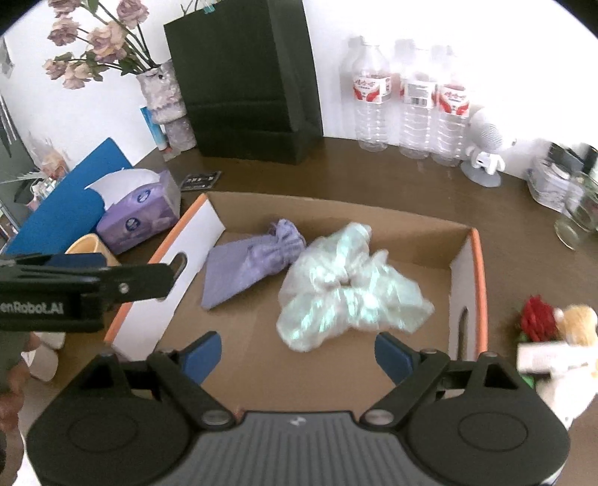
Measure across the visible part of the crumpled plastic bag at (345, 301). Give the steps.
Actual size: about 12.2 cm
Edge pixels: (289, 348), (390, 265)
Apparent size = sqrt((390 - 289)^2 + (348 - 265)^2) = 131 px
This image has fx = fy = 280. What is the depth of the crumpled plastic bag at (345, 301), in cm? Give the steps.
Distance = focal length * actual size / apparent size = 280 * 12.2 / 131 = 26.1 cm
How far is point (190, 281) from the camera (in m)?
0.335
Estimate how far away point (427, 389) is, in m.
0.066
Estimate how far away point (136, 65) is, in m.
0.405
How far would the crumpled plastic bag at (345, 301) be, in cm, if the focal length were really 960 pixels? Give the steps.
Distance = focal length * actual size / apparent size = 960 * 12.2 / 131 = 89.4 cm
